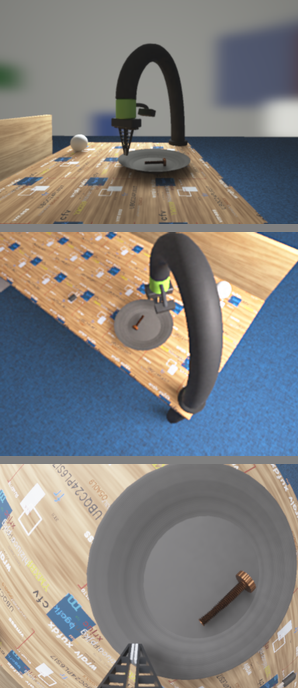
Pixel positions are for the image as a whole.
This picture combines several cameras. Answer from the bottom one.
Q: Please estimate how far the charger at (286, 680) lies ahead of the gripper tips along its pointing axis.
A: 2.4 centimeters
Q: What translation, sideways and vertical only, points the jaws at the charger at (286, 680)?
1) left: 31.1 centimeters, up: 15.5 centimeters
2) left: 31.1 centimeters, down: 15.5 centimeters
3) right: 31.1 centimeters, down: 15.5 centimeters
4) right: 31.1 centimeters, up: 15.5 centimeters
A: 3) right: 31.1 centimeters, down: 15.5 centimeters
